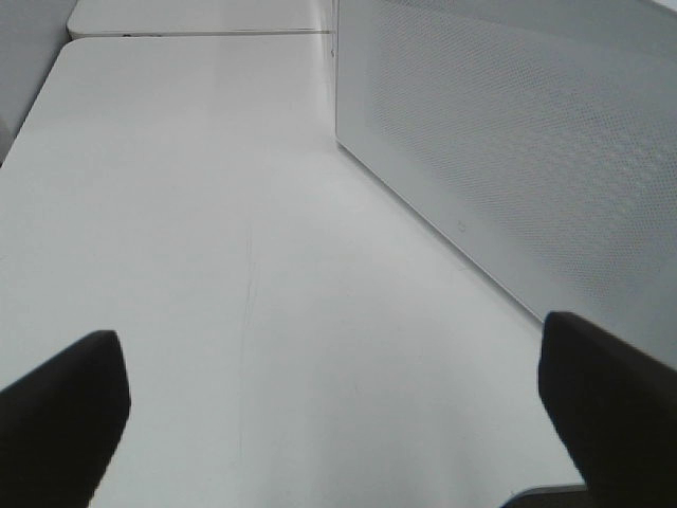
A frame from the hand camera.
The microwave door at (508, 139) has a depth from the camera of 36.1 centimeters.
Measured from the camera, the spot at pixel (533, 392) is 38.4 centimeters away.
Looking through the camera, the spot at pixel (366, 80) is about 46.8 centimeters away.
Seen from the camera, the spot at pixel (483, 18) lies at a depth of 33.6 centimeters.
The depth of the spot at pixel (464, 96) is 37.8 centimeters.
